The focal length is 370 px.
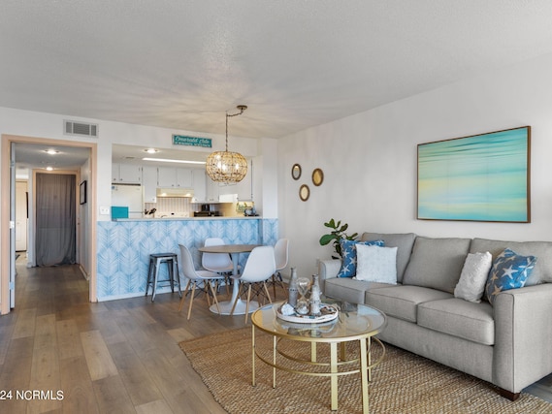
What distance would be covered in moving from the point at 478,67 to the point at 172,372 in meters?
3.65

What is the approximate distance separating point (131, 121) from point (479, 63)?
170 inches

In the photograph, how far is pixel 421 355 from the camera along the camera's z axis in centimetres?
285

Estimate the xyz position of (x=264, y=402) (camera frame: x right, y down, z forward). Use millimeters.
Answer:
(-72, 1233, 2310)

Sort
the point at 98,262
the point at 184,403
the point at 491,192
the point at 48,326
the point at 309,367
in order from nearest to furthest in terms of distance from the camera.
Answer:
1. the point at 184,403
2. the point at 309,367
3. the point at 491,192
4. the point at 48,326
5. the point at 98,262

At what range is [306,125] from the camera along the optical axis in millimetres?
5477

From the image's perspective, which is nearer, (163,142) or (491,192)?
(491,192)

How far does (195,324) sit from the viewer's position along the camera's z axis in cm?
395

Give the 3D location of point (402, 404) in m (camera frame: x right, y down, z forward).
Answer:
(0.79, 1.23, 2.26)

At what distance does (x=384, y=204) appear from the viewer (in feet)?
14.5

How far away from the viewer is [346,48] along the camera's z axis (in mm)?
2904

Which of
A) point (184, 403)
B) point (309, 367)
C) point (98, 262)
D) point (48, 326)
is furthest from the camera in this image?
point (98, 262)

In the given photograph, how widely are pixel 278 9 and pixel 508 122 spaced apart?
229cm

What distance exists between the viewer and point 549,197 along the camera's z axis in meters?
2.93

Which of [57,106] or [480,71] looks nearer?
[480,71]

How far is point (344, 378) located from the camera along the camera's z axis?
265 centimetres

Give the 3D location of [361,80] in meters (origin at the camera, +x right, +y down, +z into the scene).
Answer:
(0.85, -1.25, 3.62)

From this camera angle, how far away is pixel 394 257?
3708mm

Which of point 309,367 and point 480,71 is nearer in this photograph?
point 309,367

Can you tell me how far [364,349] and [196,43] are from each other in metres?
2.44

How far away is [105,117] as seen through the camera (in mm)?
4999

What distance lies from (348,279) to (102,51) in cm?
304

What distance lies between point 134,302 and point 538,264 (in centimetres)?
457
